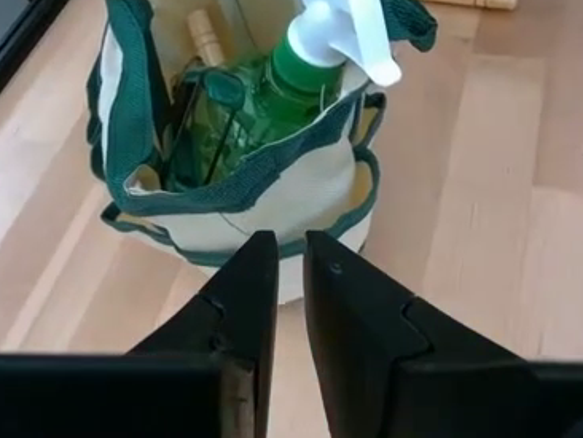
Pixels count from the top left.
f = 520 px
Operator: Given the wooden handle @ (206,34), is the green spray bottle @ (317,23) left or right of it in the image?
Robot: right
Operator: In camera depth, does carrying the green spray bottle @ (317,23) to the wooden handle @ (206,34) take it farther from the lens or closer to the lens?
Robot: farther
